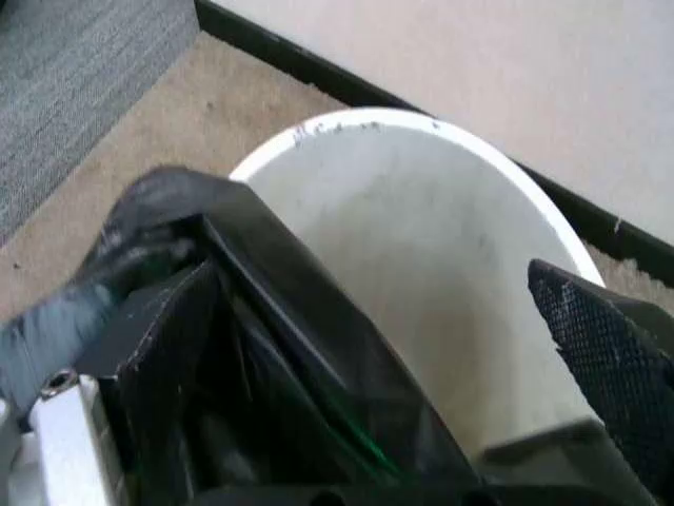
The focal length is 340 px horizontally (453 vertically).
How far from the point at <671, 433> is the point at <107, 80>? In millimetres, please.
I get 793 mm.
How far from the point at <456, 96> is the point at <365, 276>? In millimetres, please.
I get 296 mm.
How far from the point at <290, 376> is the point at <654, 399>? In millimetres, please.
I get 91 mm.
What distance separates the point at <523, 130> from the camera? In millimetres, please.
The depth is 482 mm.
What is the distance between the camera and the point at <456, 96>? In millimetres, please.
Roughly 506 mm from the viewpoint.
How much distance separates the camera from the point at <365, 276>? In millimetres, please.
Approximately 341 mm.
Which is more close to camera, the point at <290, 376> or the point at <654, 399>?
The point at <654, 399> is in front.
